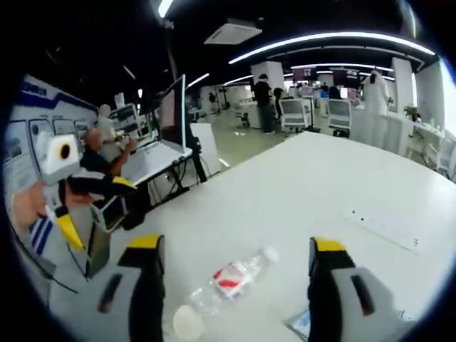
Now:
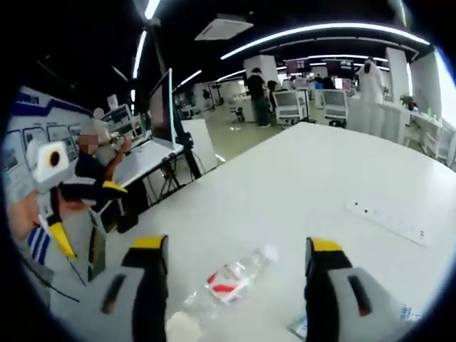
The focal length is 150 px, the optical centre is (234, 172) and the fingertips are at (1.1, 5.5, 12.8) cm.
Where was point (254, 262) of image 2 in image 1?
[256, 262]
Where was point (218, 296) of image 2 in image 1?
[223, 290]
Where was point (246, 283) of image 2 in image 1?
[248, 280]
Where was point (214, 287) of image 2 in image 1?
[219, 282]
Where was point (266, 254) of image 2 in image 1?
[268, 255]
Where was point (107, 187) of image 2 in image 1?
[117, 183]
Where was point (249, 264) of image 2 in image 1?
[252, 263]
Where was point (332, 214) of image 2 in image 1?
[331, 221]
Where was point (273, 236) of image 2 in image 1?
[274, 239]
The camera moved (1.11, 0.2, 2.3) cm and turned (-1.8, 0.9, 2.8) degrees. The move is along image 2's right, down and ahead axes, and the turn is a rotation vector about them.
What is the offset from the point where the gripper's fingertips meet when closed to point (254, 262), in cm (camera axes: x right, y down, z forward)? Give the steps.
In image 1: (256, 262)
Lens distortion: too large to triangulate
Depth by eye ≈ 19.8 cm
Right of the camera ≈ 3.1 cm
Down from the camera ≈ 13.7 cm
Offset = (right, down, depth) − fingertips = (3.1, 13.7, 19.8) − (1.1, 5.5, 12.8) = (2.0, 8.2, 7.0) cm
Between the fingers? no
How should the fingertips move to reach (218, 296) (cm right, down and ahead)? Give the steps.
In image 1: (223, 290)
Lens distortion: too large to triangulate
Depth by eye ≈ 15.0 cm
Right of the camera ≈ -2.2 cm
Down from the camera ≈ 16.6 cm
Offset = (right, down, depth) − fingertips = (-2.2, 16.6, 15.0) − (1.1, 5.5, 12.8) = (-3.3, 11.1, 2.2) cm
Between the fingers? no
